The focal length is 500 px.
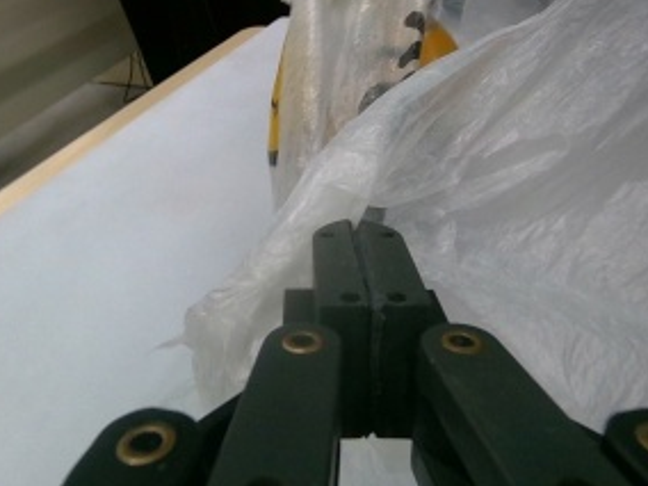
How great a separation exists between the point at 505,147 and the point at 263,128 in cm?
31.5

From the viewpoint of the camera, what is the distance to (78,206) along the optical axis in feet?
1.310

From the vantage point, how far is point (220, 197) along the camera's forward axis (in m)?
0.389

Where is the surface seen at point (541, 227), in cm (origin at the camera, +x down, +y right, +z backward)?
(-0.6, 8.1, -18.6)

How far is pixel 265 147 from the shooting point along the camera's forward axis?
1.429 feet

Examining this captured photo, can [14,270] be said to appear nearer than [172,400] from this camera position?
No

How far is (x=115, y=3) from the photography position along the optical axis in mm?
1739

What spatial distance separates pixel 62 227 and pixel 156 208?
0.245 ft

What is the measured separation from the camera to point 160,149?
1.477 feet

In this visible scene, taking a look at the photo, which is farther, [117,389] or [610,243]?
[117,389]

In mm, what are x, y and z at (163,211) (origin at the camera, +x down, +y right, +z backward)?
(-25, -126, -383)

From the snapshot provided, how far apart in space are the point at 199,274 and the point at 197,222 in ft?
0.182

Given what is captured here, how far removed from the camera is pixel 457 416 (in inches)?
2.43

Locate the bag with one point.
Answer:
(598, 185)

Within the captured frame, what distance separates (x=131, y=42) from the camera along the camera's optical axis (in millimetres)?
1851

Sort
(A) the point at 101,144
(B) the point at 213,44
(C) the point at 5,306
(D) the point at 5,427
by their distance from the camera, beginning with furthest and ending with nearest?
(B) the point at 213,44 > (A) the point at 101,144 > (C) the point at 5,306 > (D) the point at 5,427

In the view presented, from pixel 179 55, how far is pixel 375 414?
1.614m

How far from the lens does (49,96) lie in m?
1.594
